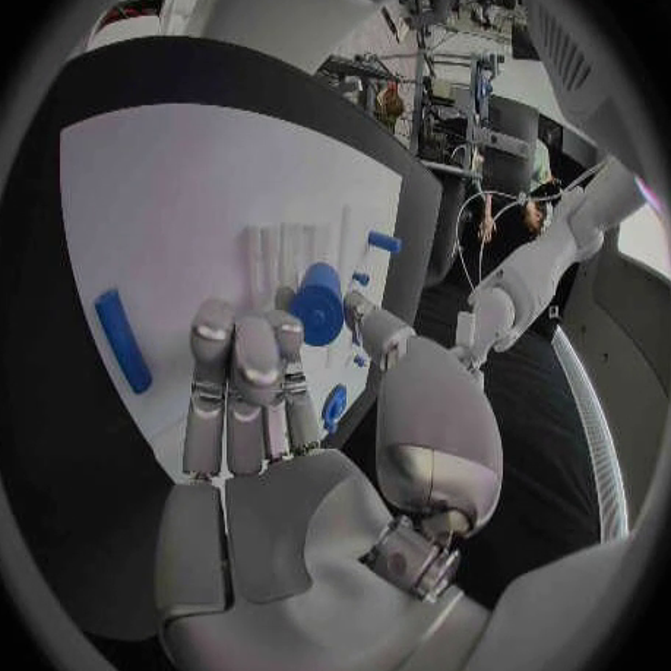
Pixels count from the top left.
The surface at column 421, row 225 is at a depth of 46 centimeters.
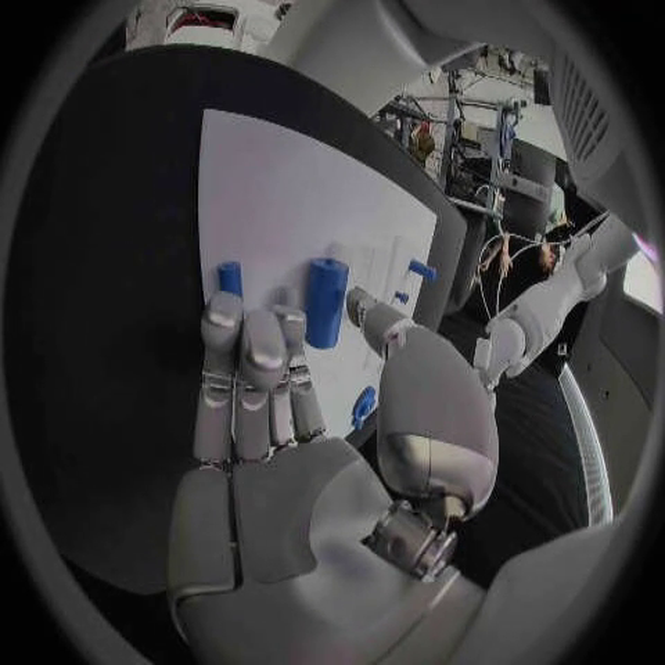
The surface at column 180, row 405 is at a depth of 12 centimeters.
